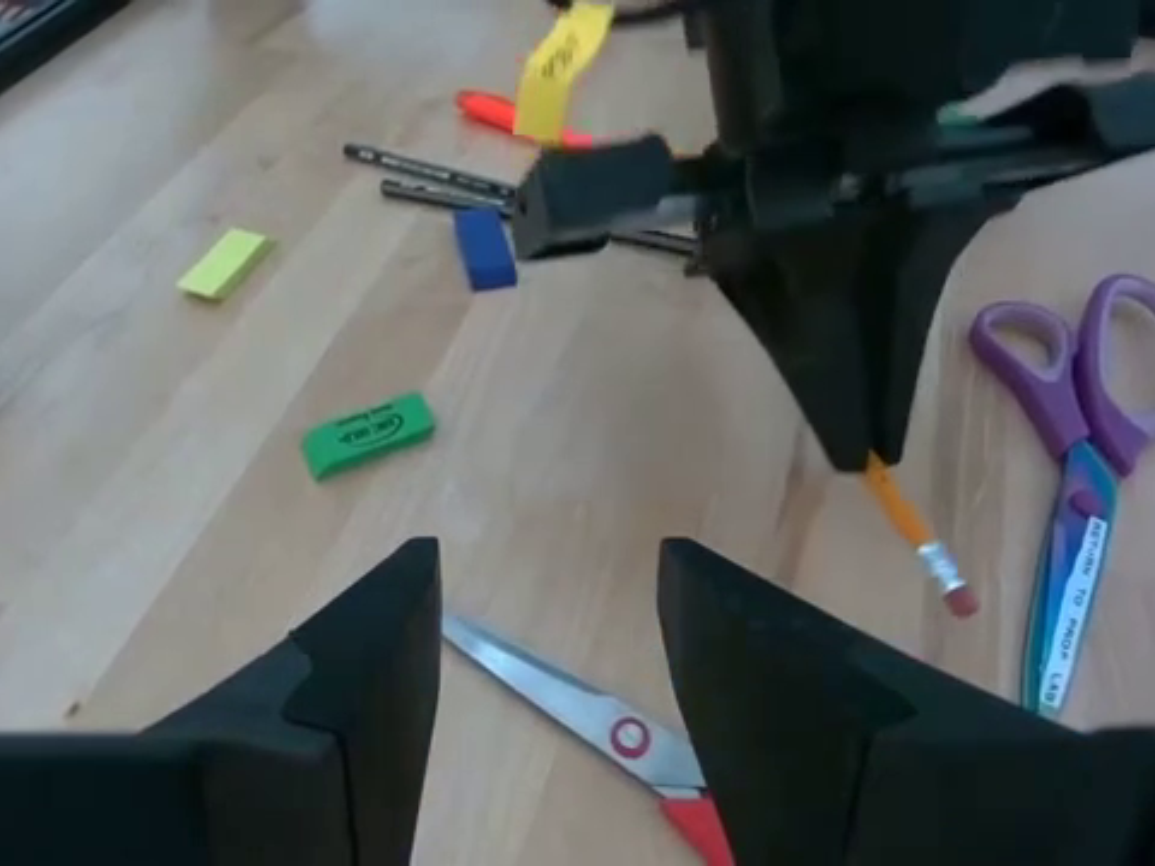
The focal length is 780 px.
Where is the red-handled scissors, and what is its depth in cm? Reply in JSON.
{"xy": [612, 725], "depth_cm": 22.1}
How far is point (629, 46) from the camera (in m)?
0.470
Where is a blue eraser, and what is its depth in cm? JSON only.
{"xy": [480, 224], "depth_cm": 36.1}
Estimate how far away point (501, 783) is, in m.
0.218
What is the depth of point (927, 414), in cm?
28.9
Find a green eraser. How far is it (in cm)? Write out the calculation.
Location: (383, 429)
Edges: (307, 457), (428, 411)
Span in pixels = √((428 − 307)² + (457 − 411)²) = 129 px
Real span ≈ 4.8 cm
Distance = focal length × real span ÷ span in pixels = 780 × 4.8 ÷ 129 = 29.0 cm
